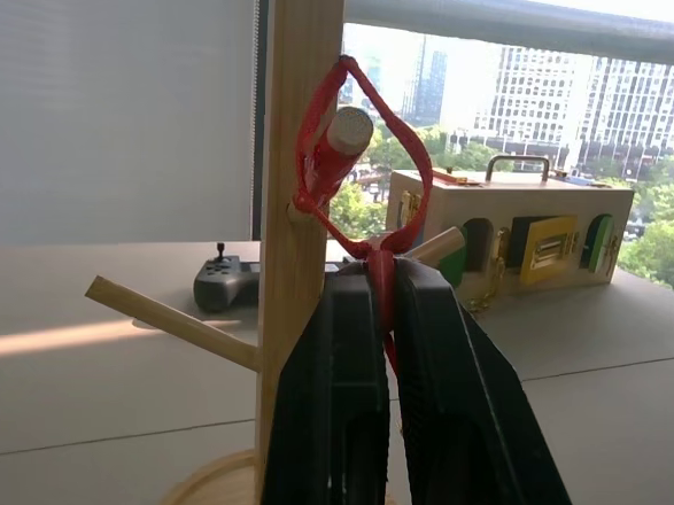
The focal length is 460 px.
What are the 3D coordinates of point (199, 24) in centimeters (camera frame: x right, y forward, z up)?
(-23.4, 76.2, 38.8)

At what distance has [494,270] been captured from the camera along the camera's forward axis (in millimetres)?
524

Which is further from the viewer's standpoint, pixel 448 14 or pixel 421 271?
pixel 448 14

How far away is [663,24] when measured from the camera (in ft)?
3.42

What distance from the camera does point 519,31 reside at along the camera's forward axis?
38.41 inches

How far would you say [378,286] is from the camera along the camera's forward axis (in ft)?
0.29

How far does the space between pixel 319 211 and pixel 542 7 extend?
1082 mm

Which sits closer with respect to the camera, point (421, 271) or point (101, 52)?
point (421, 271)

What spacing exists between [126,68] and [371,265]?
2.682 ft

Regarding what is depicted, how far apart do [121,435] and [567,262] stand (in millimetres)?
520

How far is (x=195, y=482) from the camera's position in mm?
230

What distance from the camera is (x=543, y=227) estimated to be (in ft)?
1.69

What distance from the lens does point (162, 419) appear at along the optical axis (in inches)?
11.43

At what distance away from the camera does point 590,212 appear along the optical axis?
0.56 metres

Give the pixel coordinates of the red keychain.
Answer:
[355, 169]

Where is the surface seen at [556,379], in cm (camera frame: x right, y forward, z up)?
(17.9, 37.0, -10.4)

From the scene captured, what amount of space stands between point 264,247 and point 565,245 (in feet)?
1.64

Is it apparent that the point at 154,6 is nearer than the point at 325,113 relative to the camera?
No
